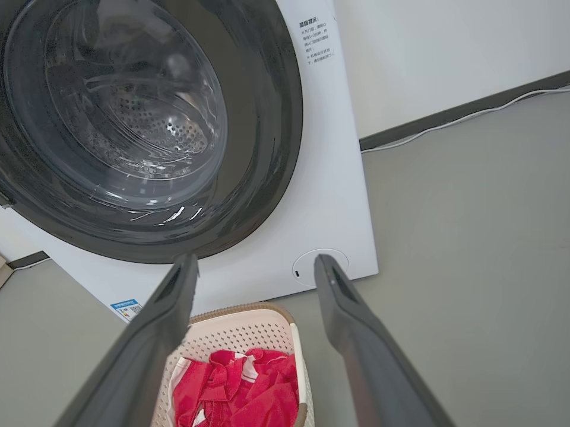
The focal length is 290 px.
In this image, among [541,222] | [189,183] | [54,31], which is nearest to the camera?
[54,31]

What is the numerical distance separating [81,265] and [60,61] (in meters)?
0.37

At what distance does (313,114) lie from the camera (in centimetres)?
40.2

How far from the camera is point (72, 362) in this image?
0.71 m

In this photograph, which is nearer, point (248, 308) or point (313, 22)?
point (313, 22)

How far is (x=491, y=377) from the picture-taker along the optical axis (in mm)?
435

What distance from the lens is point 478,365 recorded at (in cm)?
45.4

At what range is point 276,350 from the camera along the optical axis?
0.55 meters

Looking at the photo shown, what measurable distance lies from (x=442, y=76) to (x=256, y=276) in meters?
0.83

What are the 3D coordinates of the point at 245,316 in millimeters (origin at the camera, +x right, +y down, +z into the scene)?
(-71, 185, 511)

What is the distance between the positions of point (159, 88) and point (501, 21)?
3.228ft

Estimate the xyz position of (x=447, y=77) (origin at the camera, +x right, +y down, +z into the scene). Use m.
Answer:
(0.480, -0.403, 0.967)

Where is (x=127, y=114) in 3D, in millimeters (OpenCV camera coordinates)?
(-224, -142, 410)

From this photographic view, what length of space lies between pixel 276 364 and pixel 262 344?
4.7 centimetres

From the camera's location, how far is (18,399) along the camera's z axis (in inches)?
25.98

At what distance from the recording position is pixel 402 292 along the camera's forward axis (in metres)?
0.60

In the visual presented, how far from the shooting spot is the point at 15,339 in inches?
34.29

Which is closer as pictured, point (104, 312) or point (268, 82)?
point (268, 82)

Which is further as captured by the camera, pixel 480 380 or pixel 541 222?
pixel 541 222

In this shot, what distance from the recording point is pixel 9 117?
0.36m

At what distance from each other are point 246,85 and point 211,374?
1.605 ft

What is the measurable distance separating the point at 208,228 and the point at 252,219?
0.242 feet

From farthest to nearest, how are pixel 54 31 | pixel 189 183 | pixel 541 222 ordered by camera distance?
pixel 541 222
pixel 189 183
pixel 54 31
